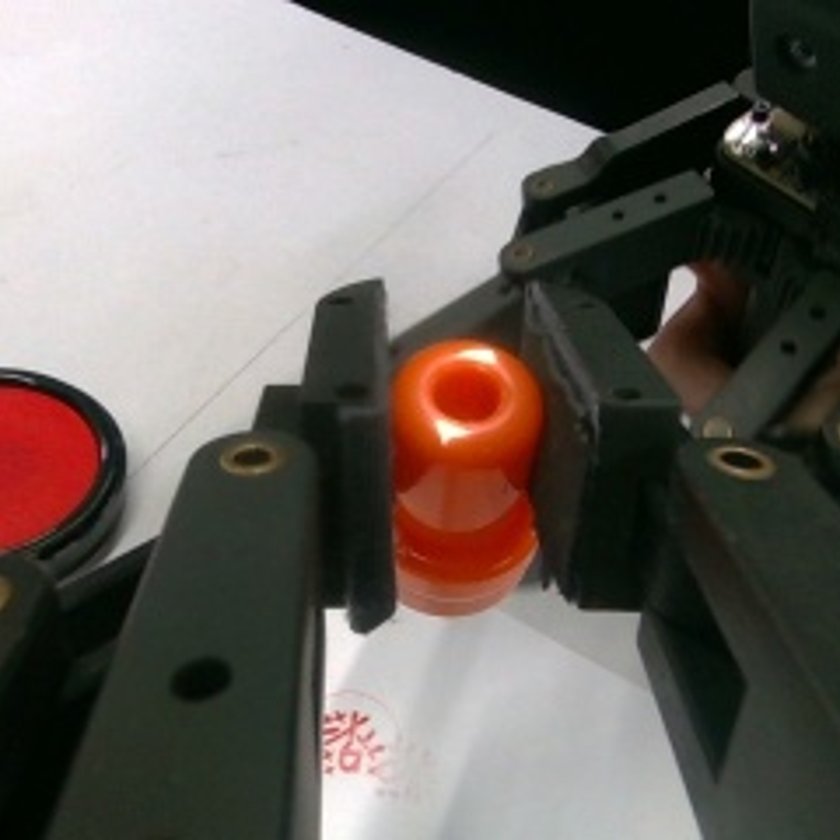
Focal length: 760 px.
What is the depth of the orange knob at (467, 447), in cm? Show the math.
Actual size ~ 3.8 cm
Opposite edges: (467, 341), (467, 614)
Apparent size = 614 - 341 = 273 px
Depth = focal length * actual size / apparent size = 760 * 3.8 / 273 = 10.6 cm
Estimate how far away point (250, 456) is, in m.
0.076
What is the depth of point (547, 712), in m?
0.189
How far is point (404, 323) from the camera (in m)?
0.289
